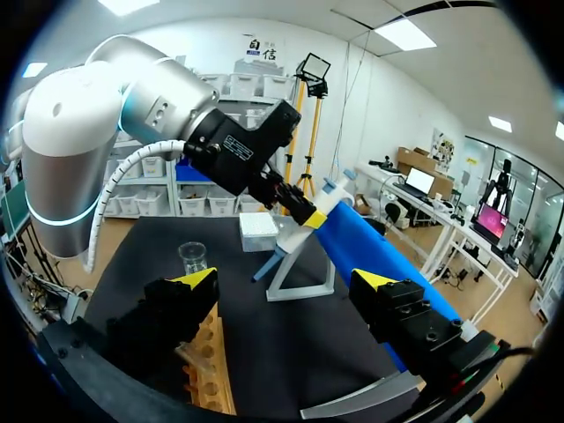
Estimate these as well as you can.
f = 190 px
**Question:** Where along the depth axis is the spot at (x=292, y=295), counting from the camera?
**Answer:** 1.3 feet

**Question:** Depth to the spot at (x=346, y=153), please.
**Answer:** 8.4 feet

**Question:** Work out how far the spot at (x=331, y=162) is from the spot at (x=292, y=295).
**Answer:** 7.9 feet

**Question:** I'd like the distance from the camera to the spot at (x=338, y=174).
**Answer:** 8.7 feet

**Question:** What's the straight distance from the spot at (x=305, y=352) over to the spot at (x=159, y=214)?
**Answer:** 6.7 feet

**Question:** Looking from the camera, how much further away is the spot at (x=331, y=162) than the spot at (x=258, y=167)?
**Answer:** 7.8 feet

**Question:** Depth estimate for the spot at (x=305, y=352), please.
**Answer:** 0.9 feet

